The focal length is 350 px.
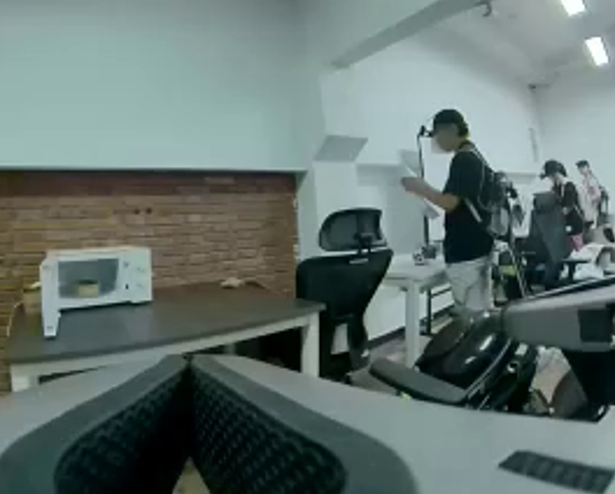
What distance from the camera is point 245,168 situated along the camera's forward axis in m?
1.979

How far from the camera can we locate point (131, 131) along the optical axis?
1.507 m

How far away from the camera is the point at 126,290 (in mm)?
1398

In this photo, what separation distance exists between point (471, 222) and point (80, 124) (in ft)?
6.931

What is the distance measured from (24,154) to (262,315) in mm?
1250

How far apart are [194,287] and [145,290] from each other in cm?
39.1

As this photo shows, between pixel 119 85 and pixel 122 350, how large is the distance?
4.237 feet

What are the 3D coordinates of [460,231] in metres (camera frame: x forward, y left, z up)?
(2.057, -0.857, 0.068)

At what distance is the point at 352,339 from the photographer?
5.951 ft

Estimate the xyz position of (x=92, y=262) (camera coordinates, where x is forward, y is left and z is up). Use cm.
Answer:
(139.4, 95.2, -9.8)

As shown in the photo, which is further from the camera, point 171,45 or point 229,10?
point 229,10

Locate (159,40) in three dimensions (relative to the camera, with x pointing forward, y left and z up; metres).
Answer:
(1.571, 0.739, 1.118)

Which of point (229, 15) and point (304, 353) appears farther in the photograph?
point (229, 15)

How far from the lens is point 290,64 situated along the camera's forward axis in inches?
86.65

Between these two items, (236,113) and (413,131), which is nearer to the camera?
(236,113)

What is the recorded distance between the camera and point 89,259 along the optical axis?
4.540ft

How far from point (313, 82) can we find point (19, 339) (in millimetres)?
2091

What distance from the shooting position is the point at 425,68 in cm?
338.3

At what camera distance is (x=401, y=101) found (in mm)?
3042

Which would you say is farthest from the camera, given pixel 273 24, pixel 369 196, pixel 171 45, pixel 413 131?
pixel 413 131

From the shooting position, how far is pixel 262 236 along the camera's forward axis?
2.225 meters

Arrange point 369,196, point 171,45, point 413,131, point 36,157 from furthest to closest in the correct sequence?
point 413,131 → point 369,196 → point 171,45 → point 36,157

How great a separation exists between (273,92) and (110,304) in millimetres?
1589
